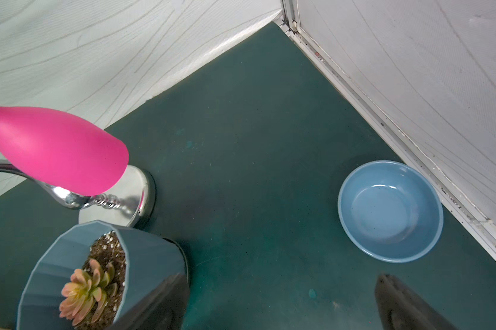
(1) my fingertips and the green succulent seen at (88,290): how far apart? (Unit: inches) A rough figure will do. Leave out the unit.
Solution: 10
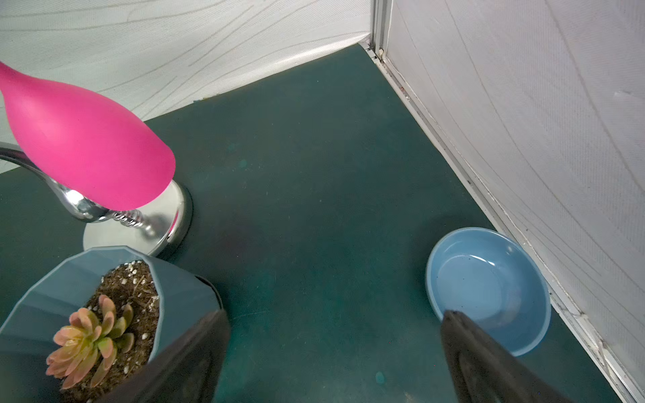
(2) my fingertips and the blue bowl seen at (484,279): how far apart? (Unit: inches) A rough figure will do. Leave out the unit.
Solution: 10
